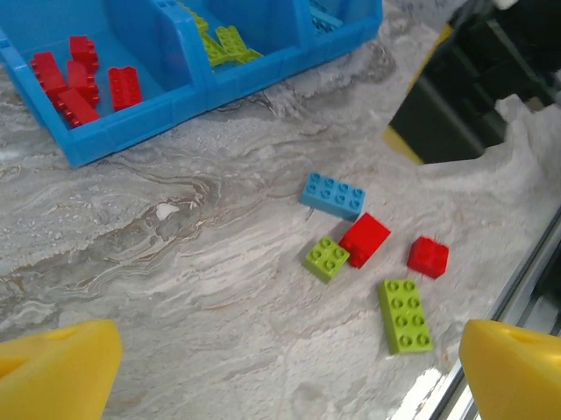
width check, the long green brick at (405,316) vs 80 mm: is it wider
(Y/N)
N
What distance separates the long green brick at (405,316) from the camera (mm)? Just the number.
303
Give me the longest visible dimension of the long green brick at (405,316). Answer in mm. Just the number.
62
